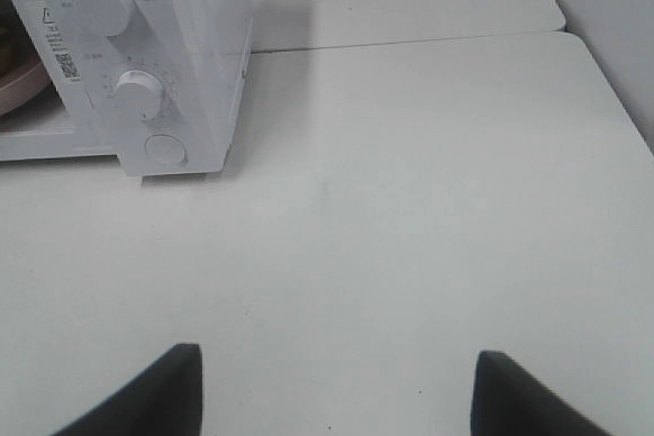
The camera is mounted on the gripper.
Input: Sweeping a ruler's edge bottom-to-top across the picture, which object does it meet first, the round button at pixel 164,148 or the white knob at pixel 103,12?
Output: the round button
Input: If a right-to-left scan line sweeps across the photo, does it pass the gripper after or before the white knob?
Output: before
Input: Would the white knob get closer to the centre if the camera's view shifted left?
Output: yes
